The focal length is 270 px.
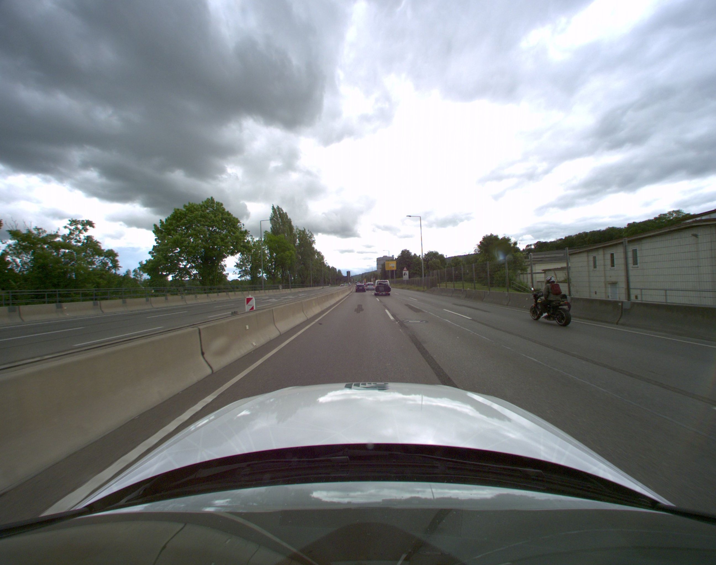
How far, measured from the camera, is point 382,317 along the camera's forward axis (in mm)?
12026

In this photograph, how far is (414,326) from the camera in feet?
30.3

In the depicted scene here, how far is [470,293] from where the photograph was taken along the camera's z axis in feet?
73.9

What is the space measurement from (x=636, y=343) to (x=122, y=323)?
18.0 m

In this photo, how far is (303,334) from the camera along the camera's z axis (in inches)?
319

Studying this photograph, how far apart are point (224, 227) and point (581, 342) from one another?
34497 mm

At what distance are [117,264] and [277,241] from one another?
117 feet

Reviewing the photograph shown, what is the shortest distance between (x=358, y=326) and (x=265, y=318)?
330 centimetres

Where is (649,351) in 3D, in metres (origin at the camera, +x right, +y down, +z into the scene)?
(6.07, 1.48, 5.68)

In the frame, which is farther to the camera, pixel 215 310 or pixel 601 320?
pixel 215 310

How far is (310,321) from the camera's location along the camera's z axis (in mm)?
10924

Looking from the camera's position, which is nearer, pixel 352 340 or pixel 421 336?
pixel 352 340

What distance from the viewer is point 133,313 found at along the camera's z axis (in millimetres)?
16185

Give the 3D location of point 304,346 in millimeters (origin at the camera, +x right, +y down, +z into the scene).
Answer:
(-1438, 1600, 6618)

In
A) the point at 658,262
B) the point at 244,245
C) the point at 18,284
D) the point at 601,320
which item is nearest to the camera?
the point at 601,320

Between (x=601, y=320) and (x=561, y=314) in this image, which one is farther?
(x=601, y=320)

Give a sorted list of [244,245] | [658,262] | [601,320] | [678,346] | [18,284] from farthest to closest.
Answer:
[244,245] > [658,262] > [18,284] > [601,320] > [678,346]

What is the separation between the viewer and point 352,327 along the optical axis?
9.18 metres

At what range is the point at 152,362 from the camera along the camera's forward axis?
358cm

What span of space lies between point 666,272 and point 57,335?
1327 inches

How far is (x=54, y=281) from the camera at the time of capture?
17562mm

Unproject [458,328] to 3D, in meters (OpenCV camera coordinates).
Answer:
(3.08, 1.53, 8.67)

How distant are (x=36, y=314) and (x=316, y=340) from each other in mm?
15134
